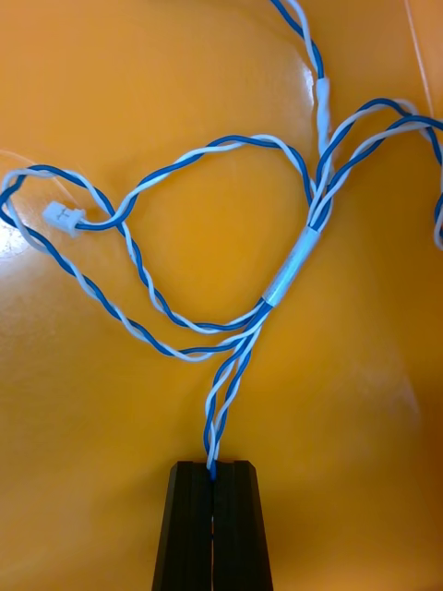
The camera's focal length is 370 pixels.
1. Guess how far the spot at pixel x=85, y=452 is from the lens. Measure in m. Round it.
0.10 m from the camera.
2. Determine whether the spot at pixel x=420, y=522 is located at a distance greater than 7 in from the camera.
No.
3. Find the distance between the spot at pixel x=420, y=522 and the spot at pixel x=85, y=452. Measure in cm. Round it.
Best guess: 10 cm.
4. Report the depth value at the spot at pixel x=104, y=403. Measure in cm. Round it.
Around 10 cm.
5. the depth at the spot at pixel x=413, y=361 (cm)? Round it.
It's 10 cm away.
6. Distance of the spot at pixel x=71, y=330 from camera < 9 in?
Yes.
